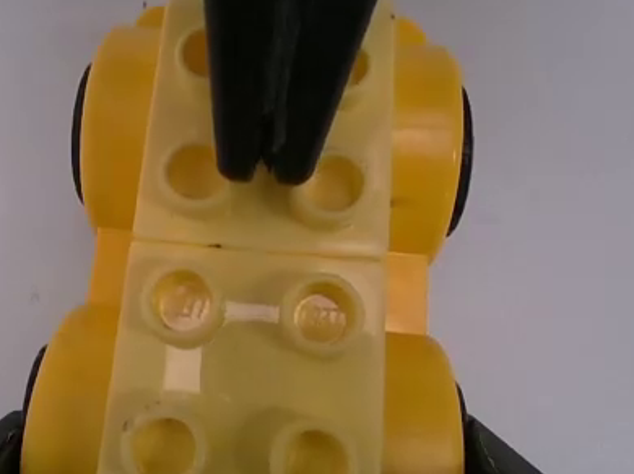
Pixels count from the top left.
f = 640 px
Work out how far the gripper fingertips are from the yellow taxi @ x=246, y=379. 0.030 metres.
